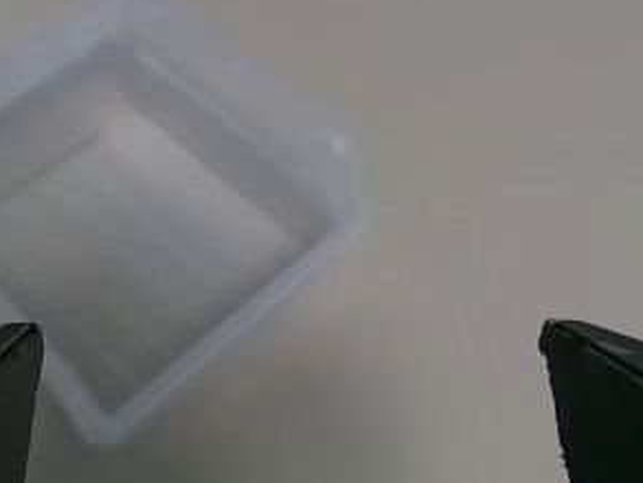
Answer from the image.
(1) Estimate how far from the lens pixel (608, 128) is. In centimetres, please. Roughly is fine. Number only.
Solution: 30
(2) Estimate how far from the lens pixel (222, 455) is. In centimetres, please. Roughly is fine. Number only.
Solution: 22
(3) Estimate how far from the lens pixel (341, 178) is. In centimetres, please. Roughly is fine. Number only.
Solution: 28
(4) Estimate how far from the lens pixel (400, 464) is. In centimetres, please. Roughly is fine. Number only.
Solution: 23
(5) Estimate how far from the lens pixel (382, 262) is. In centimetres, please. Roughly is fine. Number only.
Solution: 27
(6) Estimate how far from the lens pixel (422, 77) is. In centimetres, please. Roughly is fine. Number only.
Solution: 31
